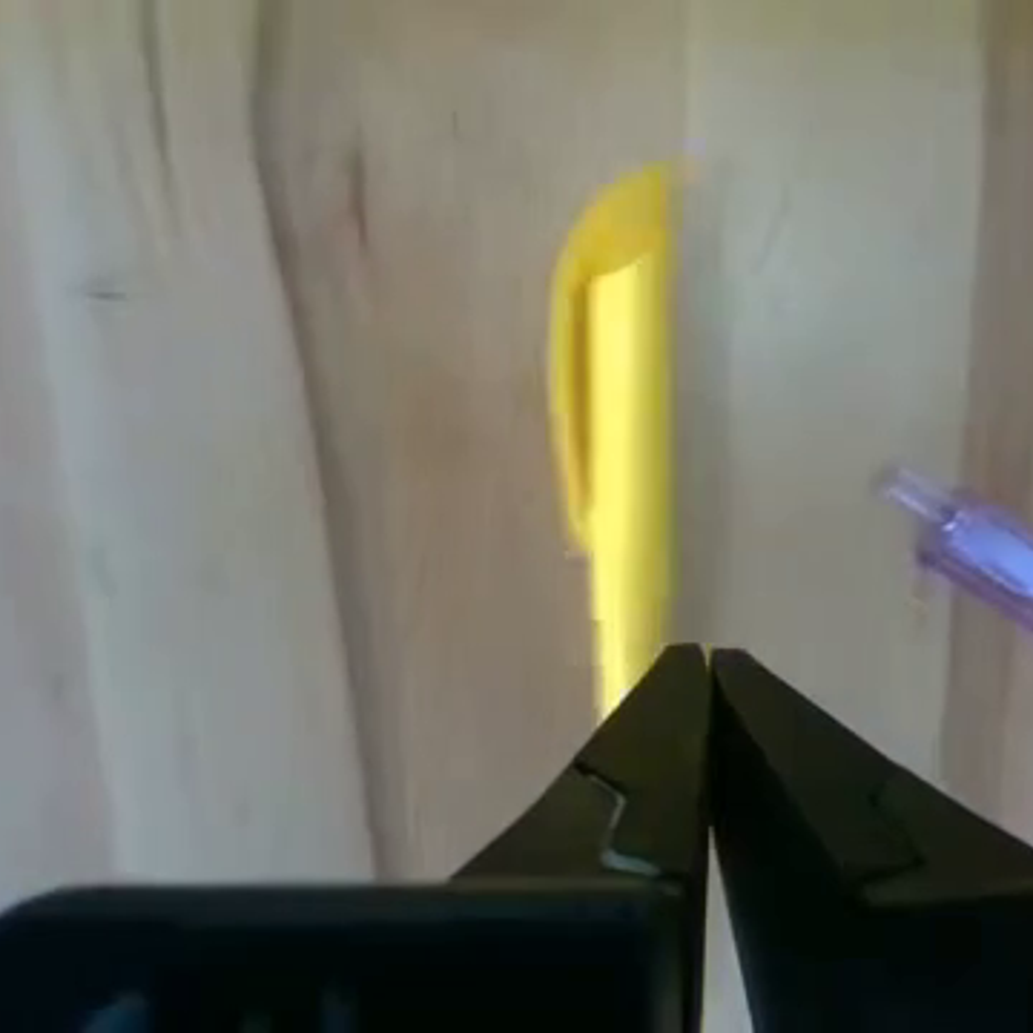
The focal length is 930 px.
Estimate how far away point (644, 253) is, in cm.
12.6
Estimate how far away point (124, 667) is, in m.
0.14
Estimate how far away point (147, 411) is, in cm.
12.8
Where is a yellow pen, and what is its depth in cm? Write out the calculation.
Position in the image: (609, 288)
Edges: (555, 441), (670, 441)
Size in pixels = 670 - 555 = 115 px
Real size ≈ 1.7 cm
Distance = focal length * real size / size in pixels = 930 * 1.7 / 115 = 13.7 cm
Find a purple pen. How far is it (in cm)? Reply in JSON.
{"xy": [994, 558], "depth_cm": 14.5}
